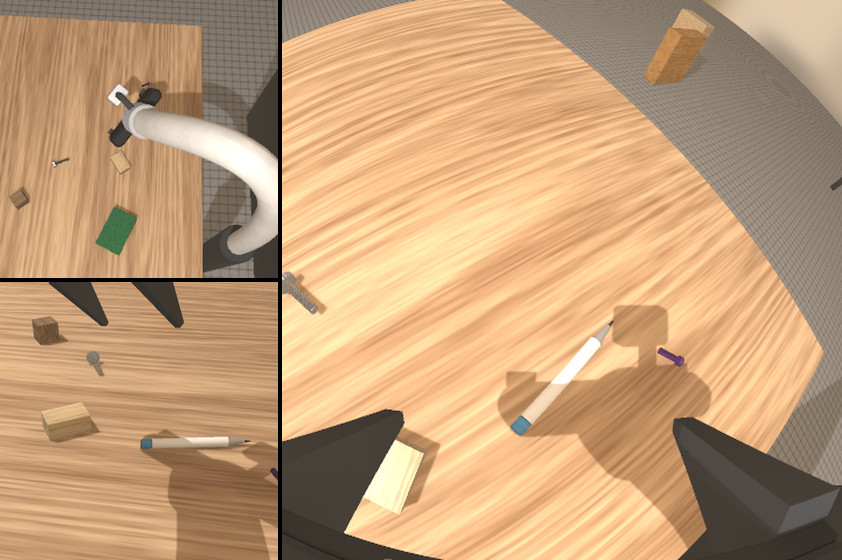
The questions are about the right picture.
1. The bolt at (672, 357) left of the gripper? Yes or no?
No
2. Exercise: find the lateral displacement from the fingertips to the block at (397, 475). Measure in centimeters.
Left 9.8cm
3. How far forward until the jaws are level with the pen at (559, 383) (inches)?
Around 5.1in
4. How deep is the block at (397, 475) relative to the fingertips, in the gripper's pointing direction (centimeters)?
Around 6.1cm
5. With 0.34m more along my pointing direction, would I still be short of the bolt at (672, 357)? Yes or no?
No
